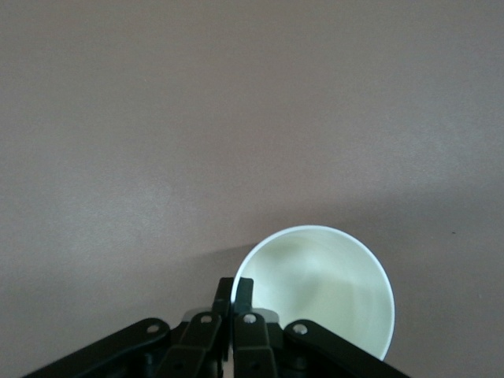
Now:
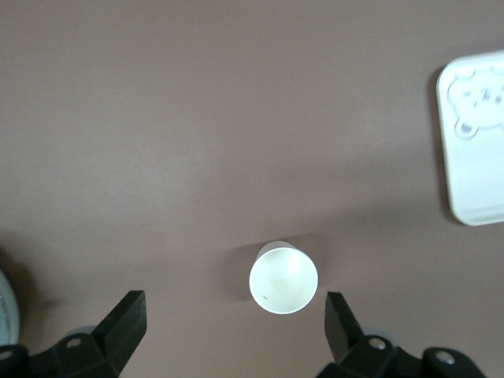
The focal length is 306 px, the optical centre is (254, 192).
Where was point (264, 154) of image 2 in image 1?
[252, 83]
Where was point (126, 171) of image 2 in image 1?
[2, 117]
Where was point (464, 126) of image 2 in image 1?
out of view
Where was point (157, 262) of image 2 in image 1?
[51, 287]
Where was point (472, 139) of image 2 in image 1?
out of view
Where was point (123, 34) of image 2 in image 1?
out of view
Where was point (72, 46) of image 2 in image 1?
out of view
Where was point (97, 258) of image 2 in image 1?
out of view
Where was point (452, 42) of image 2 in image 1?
out of view
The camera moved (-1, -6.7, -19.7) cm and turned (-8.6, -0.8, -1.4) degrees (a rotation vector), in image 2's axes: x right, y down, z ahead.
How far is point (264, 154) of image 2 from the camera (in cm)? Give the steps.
Same point in image 1: (252, 83)
Lens distortion: small
With the camera's turn undone = (252, 83) rotated by (8.6, 0.8, 1.4) degrees = (260, 28)
Disparity in y = 28 - 154 = -126 px
Pixels from centre = 28 - 192 = -164 px
Depth = (focal length × move down - pixels from centre × move ahead) / disparity = (306 × (-6.7) - (-164) × (-19.7)) / (-126) = (-2050.2 - 3230.8) / (-126) = -5281 / (-126) = 41.9 cm
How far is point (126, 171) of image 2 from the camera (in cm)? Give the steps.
Same point in image 1: (2, 117)
Lens distortion: small
With the camera's turn undone = (2, 117) rotated by (8.6, 0.8, 1.4) degrees = (-1, 61)
Disparity in x = -1 - 126 = -127 px
Pixels from centre = -1 - 254 = -255 px
Depth = (focal length × move right - pixels from centre × move ahead) / disparity = (306 × (-1) - (-255) × (-19.7)) / (-127) = (-306 - 5023.5) / (-127) = -5329.5 / (-127) = 42.0 cm
